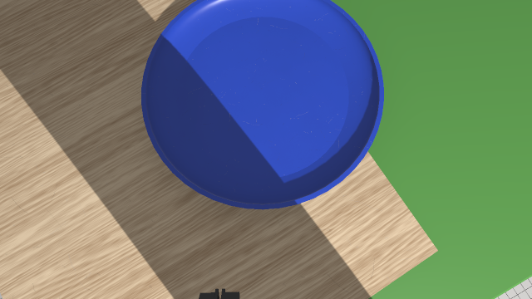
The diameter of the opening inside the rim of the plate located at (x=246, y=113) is 18.6 cm.
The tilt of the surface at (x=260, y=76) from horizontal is 0 degrees.
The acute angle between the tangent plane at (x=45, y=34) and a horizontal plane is 0 degrees.
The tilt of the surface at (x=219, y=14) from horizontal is 22 degrees.
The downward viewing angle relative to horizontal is 77 degrees.
